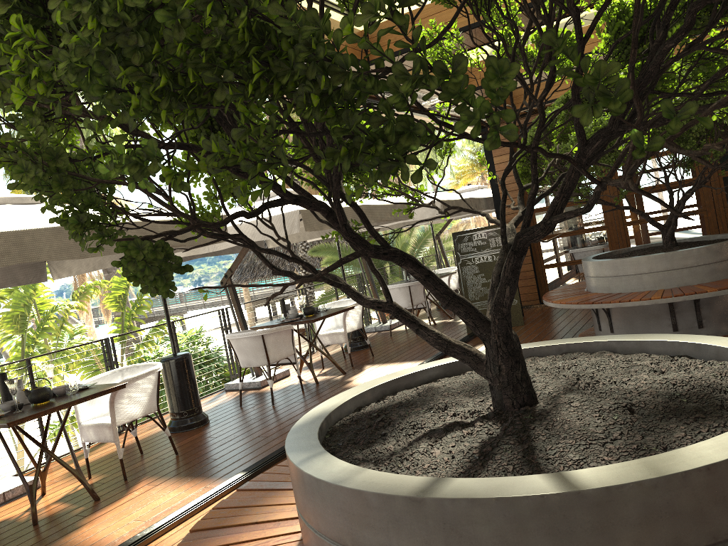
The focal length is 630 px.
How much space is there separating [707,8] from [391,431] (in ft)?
6.16

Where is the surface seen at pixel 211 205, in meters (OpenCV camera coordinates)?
(-0.64, -0.23, 2.64)

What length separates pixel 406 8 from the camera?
256 inches

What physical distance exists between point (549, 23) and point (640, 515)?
116cm

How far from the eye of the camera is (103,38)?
32.1 inches

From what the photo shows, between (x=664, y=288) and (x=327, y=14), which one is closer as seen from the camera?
(x=327, y=14)

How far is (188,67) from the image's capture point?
2.71 ft

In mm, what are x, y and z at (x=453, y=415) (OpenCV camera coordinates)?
(281, 486, 1983)

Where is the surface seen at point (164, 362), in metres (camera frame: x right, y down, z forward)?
(-1.92, 0.98, 6.07)

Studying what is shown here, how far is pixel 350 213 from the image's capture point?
659cm

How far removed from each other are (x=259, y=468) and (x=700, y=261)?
14.0 ft

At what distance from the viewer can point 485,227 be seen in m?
8.83

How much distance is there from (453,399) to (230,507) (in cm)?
98

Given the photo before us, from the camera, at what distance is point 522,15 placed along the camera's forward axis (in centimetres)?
497

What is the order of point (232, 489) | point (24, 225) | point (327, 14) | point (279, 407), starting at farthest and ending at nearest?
point (279, 407) → point (232, 489) → point (24, 225) → point (327, 14)

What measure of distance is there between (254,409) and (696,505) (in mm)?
5546

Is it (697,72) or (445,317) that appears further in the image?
(445,317)

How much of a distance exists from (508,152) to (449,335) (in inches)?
124

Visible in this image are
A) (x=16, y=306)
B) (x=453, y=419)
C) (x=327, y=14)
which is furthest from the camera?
(x=16, y=306)

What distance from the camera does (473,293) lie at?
8703 mm

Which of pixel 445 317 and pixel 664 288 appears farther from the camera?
pixel 445 317

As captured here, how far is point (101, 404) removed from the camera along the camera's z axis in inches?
207

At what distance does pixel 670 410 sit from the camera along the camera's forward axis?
170 centimetres
